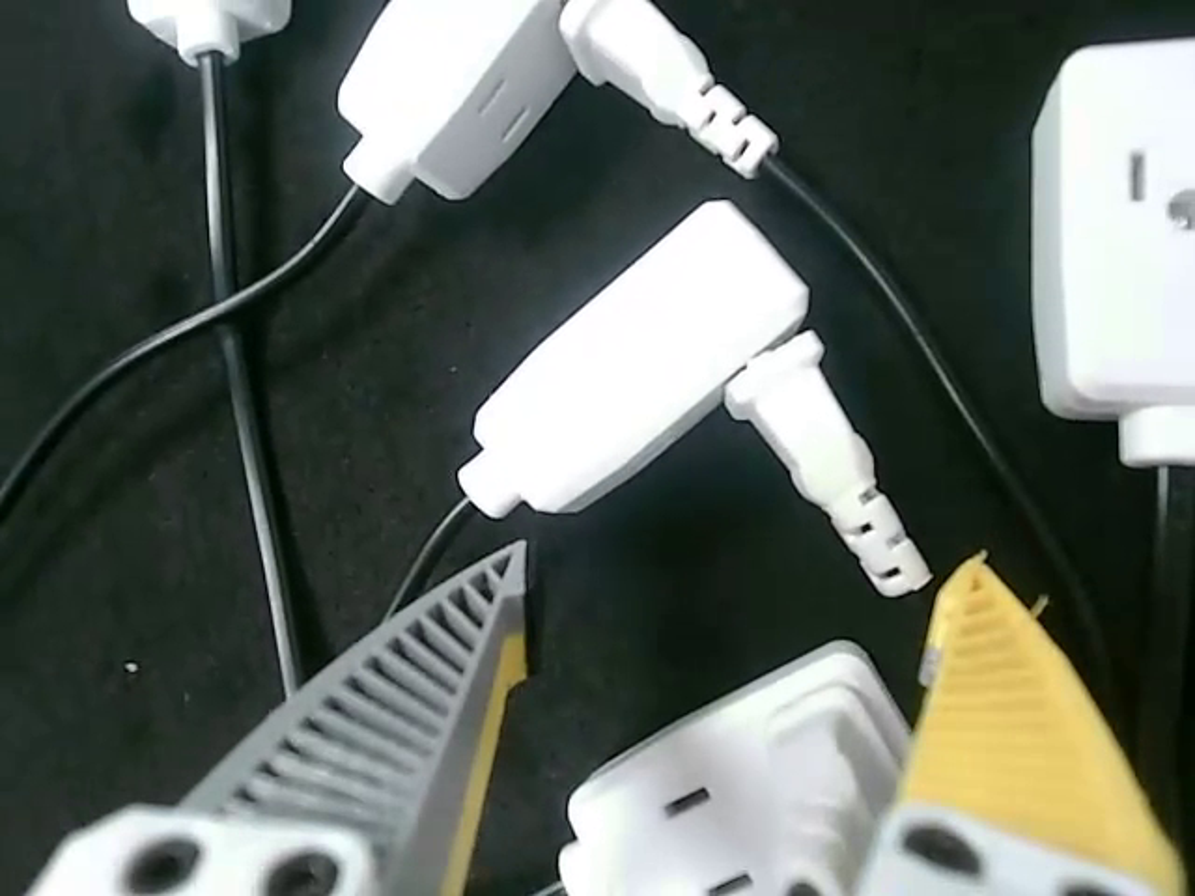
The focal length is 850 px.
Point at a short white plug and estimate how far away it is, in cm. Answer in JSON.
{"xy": [831, 465], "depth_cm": 11.8}
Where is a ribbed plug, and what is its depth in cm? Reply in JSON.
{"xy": [654, 66], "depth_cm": 12.8}
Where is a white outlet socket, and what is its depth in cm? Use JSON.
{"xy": [736, 803], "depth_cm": 11.5}
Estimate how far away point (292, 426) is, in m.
0.159
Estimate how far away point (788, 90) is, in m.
0.141
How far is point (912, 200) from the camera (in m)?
0.133
